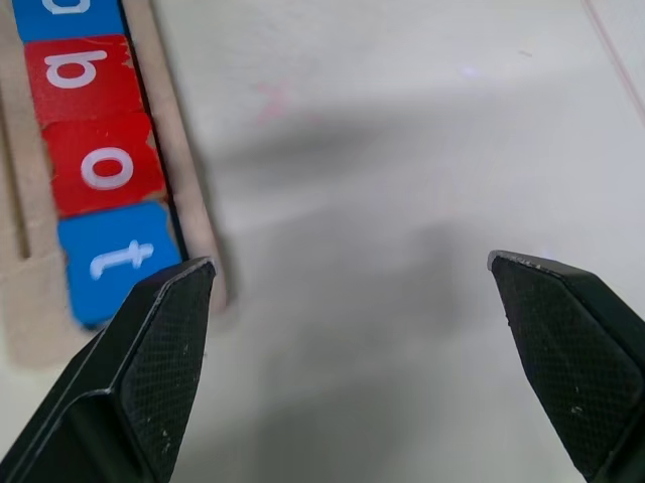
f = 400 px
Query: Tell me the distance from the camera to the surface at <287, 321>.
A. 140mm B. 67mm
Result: A
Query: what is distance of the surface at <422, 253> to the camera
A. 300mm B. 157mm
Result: B
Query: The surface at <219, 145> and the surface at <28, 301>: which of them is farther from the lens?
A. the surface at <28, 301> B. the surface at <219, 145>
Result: B
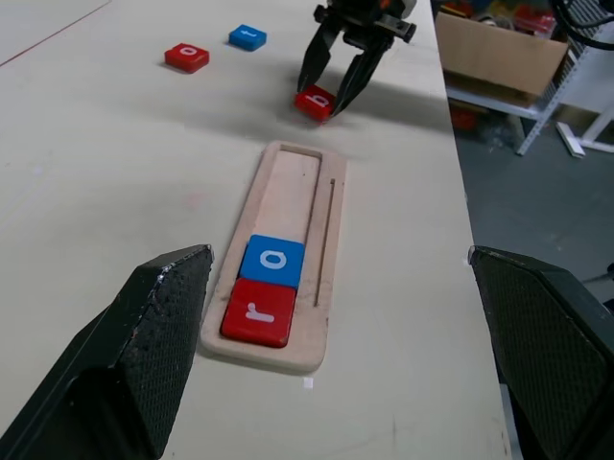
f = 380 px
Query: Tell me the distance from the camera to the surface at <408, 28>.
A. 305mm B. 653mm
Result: A
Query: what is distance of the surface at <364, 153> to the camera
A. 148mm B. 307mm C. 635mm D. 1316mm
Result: B
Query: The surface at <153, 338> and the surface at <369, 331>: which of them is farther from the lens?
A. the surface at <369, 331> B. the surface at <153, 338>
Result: A
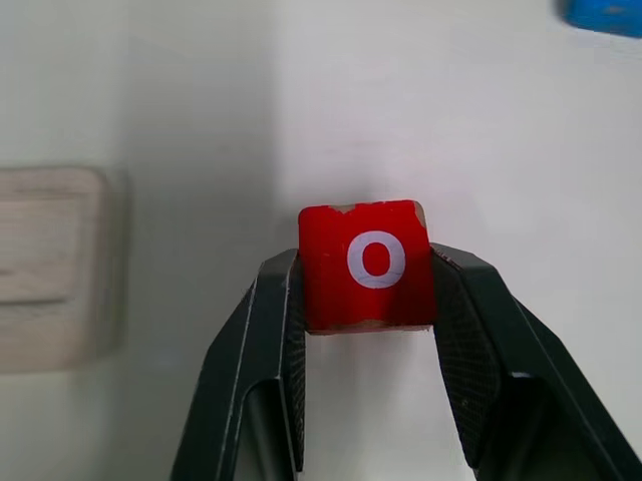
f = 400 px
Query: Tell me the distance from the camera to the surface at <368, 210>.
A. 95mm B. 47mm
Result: A
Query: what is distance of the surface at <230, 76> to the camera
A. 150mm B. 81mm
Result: A
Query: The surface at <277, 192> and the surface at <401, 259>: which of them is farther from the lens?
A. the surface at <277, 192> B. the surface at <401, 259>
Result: A
